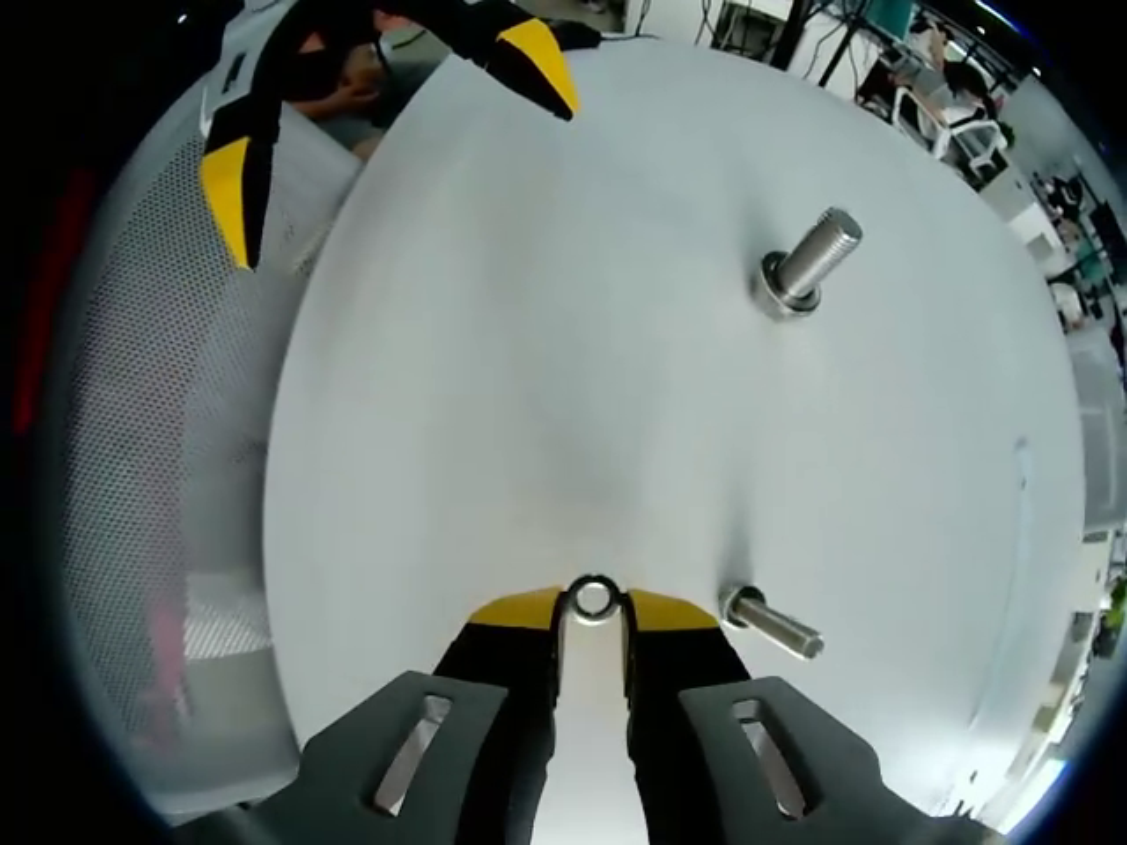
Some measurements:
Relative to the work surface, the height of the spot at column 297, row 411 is 0.0 inches.
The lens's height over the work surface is 5.9 inches.
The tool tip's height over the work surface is 0.6 inches.
